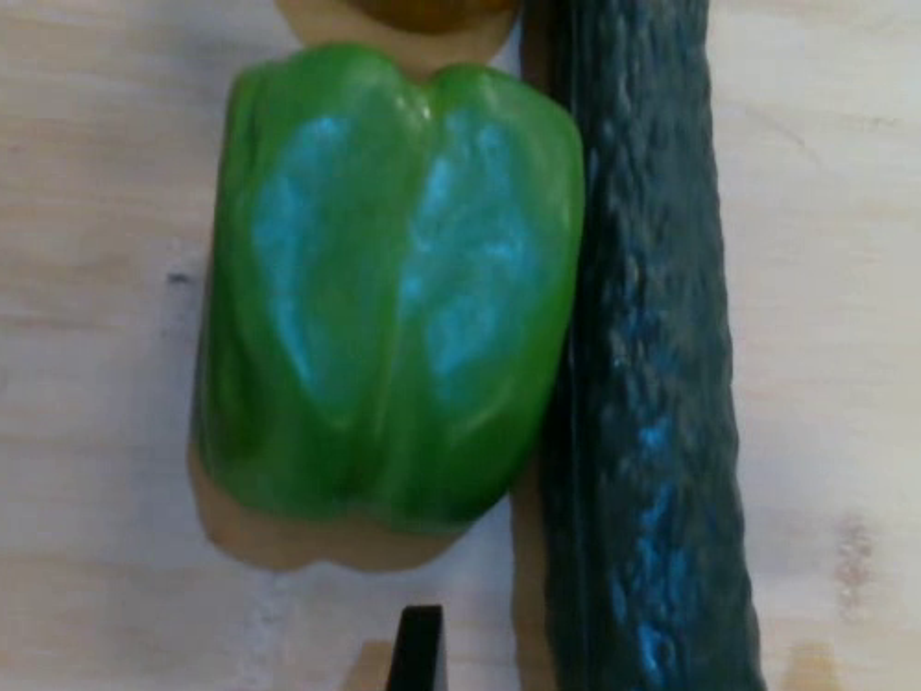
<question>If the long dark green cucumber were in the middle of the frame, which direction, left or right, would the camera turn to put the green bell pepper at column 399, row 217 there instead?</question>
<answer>left</answer>
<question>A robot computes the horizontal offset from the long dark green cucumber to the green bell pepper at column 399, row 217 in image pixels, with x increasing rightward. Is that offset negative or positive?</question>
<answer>negative</answer>
